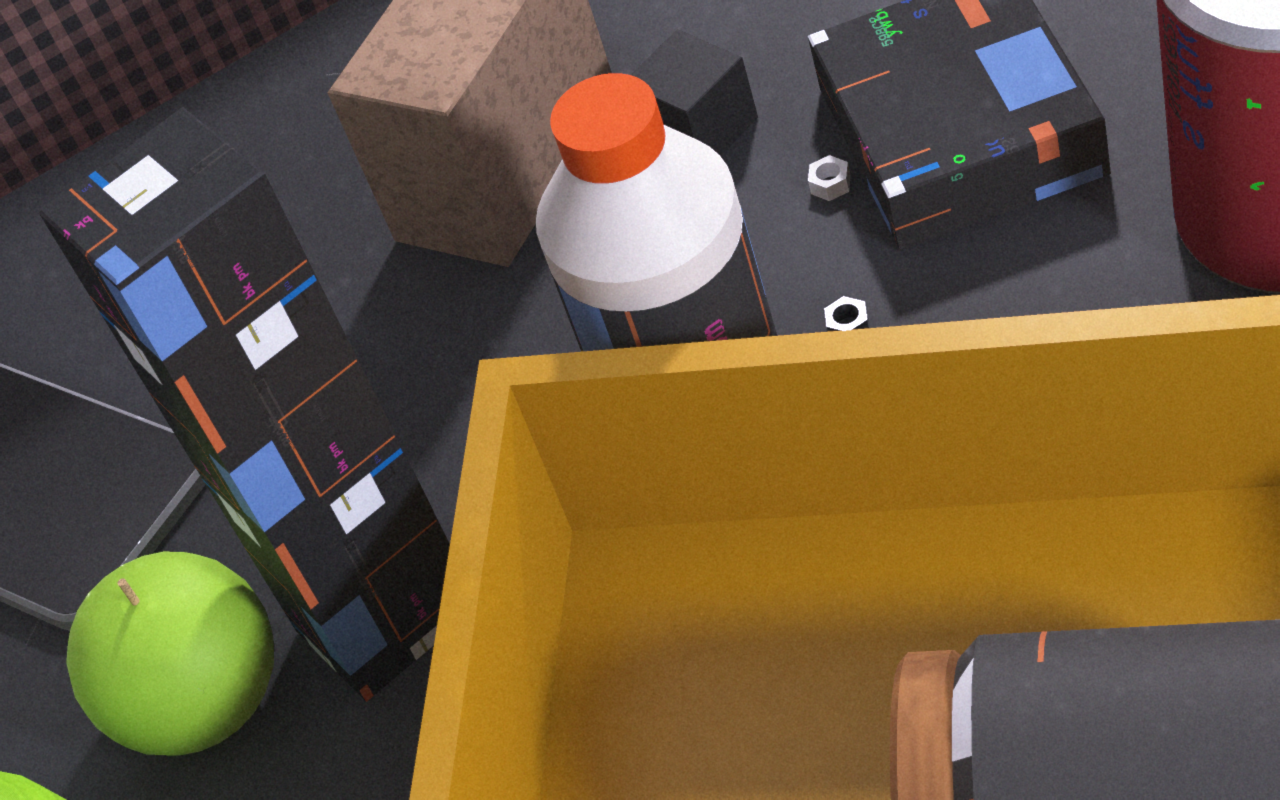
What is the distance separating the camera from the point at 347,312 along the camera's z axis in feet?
2.68

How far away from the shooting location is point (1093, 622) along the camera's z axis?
0.67 m

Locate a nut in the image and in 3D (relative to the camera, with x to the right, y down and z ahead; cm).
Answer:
(829, 170), at (6.3, -7.7, 80.2)

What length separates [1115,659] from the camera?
56.9cm

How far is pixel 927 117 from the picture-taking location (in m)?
0.77

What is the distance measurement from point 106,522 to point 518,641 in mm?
174

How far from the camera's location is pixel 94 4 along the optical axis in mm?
959

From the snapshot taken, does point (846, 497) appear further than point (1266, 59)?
Yes

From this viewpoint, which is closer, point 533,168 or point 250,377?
point 250,377

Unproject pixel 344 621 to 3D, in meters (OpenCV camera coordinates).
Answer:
(-0.085, 0.063, 0.687)

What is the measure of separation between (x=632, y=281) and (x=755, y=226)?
5.20 inches

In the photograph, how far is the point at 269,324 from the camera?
608 millimetres

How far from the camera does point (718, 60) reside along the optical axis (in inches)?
31.83

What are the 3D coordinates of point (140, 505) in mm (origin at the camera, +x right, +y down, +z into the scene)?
(-161, 34, 772)

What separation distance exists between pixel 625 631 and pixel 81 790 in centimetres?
17.0

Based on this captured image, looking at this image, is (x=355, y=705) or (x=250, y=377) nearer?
(x=250, y=377)

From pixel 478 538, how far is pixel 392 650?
0.08m

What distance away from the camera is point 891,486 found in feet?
2.30
